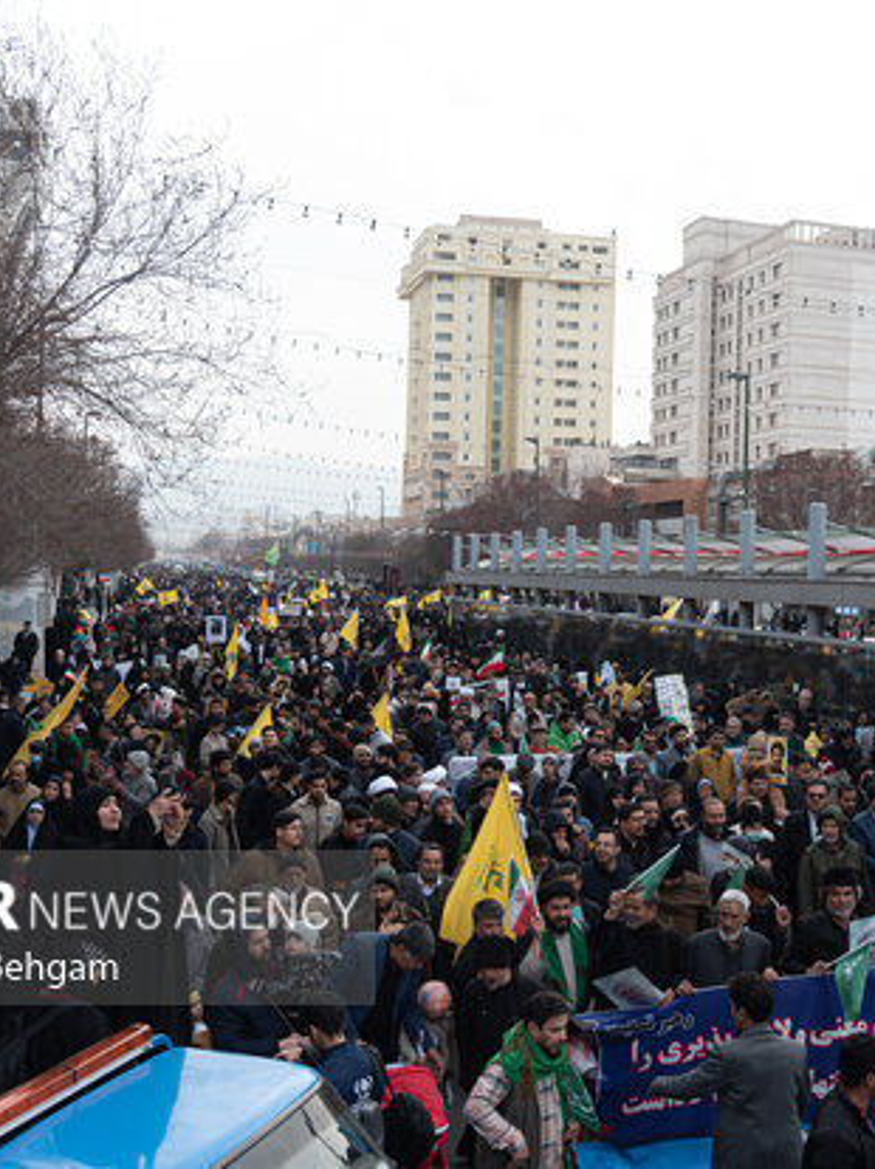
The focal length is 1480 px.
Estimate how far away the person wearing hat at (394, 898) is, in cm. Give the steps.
Endpoints: (388, 864), (388, 932)
Actual size ≈ 36.3 cm
Size in pixels = 932 - 864 = 68 px
Depth = focal length · actual size / size in pixels = 1480 · 36.3 / 68 = 790.1 cm
